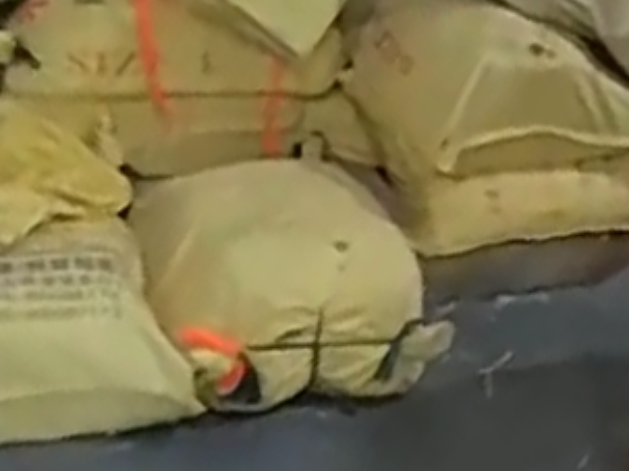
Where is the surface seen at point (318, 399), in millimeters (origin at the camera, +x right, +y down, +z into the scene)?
(6, 254, 1995)

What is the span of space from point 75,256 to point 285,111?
644 millimetres

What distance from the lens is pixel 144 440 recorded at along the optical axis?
1.85 meters

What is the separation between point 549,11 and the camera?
221.3 centimetres

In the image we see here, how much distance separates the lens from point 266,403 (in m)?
1.95

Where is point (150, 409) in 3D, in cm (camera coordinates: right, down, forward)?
(-24.1, 25.8, 192.3)

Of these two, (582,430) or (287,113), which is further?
(287,113)

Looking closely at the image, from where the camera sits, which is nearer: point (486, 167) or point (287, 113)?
point (486, 167)

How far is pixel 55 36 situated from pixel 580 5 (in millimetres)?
917

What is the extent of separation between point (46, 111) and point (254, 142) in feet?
1.32

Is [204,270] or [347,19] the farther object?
[347,19]

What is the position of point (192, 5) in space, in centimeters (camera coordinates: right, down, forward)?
(-21.7, -41.3, 237.3)

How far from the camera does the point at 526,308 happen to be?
7.877ft

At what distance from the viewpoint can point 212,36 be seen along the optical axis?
2.48 m

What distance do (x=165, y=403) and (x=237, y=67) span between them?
33.17 inches

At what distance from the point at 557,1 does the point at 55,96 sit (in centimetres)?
90.2

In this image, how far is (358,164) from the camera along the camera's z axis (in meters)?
2.52

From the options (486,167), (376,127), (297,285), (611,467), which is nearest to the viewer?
(611,467)

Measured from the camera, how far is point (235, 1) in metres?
2.21

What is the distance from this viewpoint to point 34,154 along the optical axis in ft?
7.77

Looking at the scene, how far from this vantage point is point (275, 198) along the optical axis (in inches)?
81.63

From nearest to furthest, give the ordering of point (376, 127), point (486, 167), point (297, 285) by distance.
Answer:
point (297, 285), point (486, 167), point (376, 127)

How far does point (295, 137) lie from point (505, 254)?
49.1 centimetres
